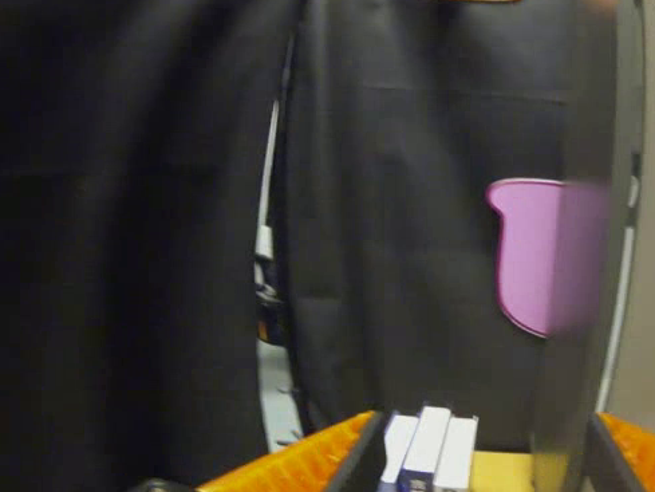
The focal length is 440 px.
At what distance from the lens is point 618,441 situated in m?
0.099

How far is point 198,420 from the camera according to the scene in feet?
2.062

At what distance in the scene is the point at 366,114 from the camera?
0.639m

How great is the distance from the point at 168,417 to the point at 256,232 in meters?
0.363

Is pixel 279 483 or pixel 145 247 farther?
pixel 145 247

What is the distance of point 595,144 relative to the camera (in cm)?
29.3

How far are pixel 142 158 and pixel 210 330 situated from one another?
28.8 cm

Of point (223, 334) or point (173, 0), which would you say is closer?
point (173, 0)

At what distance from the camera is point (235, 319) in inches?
25.13

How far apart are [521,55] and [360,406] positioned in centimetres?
71.2

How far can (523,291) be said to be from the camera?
61.0 centimetres

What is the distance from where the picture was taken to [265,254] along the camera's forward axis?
0.702 metres

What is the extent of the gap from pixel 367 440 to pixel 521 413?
27.41 inches

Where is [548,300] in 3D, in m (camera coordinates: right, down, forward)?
(0.332, 0.100, 0.585)

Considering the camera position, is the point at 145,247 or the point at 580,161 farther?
the point at 145,247

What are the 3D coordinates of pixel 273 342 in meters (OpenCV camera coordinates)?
(-0.100, 0.182, 0.719)

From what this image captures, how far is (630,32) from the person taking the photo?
211 mm

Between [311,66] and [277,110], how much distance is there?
9.3cm

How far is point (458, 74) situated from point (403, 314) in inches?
17.42

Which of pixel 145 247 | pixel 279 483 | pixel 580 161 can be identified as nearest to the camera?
pixel 279 483

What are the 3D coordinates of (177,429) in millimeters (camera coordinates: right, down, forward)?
(-273, 324, 616)

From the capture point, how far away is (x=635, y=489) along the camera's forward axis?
0.231ft

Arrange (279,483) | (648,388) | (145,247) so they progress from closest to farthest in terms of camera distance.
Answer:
(279,483) → (648,388) → (145,247)
